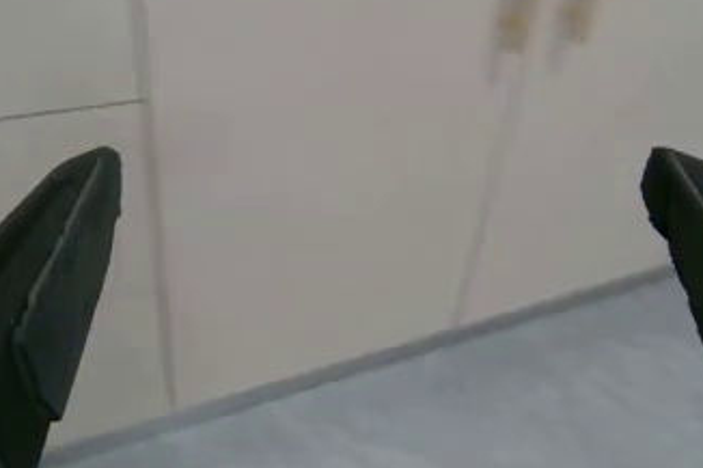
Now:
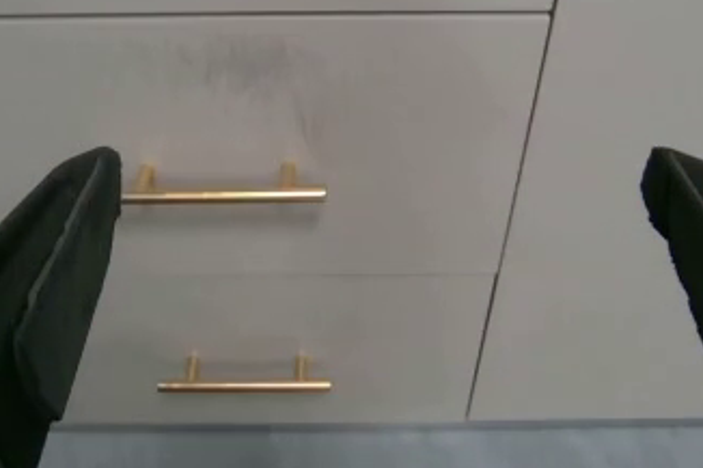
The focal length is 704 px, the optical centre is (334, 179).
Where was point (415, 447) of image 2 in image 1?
[143, 451]
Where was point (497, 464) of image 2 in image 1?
[211, 444]
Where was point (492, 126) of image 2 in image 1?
[129, 180]
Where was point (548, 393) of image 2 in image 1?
[239, 377]
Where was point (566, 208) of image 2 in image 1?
[201, 228]
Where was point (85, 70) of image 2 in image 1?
out of view
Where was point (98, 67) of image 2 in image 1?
out of view
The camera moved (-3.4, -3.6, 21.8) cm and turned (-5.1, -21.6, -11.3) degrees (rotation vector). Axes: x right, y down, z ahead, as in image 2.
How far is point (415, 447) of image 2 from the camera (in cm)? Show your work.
In image 1: (143, 451)
Lens distortion: small
Corrected for the turn = (143, 451) rotated by (5.1, 21.6, 11.3) degrees = (373, 358)
Parallax in y = 358 - 447 = -89 px
Pixels from centre = 358 - 179 = 179 px
Depth = (focal length · move down - pixels from centre · move ahead) / parallax = (704 · (-3.6) - 179 · 21.8) / (-89) = (-2534.4 - 3902.2) / (-89) = -6436.6 / (-89) = 72.3 cm
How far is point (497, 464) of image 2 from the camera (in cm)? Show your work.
In image 1: (211, 444)
Lens distortion: small
Corrected for the turn = (211, 444) rotated by (5.1, 21.6, 11.3) degrees = (435, 371)
Parallax in y = 371 - 464 = -93 px
Pixels from centre = 371 - 179 = 192 px
Depth = (focal length · move down - pixels from centre · move ahead) / parallax = (704 · (-3.6) - 192 · 21.8) / (-93) = (-2534.4 - 4185.6) / (-93) = -6720 / (-93) = 72.3 cm
